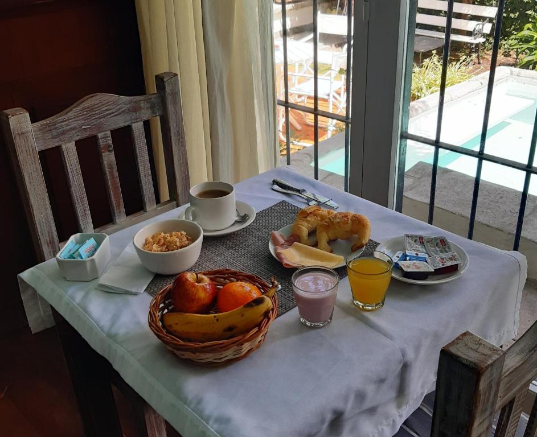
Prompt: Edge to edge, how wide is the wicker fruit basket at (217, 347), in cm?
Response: 17.7 centimetres

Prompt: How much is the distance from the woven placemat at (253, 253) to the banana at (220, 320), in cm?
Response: 28.3 centimetres

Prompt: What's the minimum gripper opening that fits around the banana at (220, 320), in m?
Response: 0.037 metres

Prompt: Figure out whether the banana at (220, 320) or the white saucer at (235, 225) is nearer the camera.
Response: the banana

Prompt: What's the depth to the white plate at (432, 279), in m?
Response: 1.445 metres

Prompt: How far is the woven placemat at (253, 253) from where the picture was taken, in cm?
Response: 155.3 centimetres

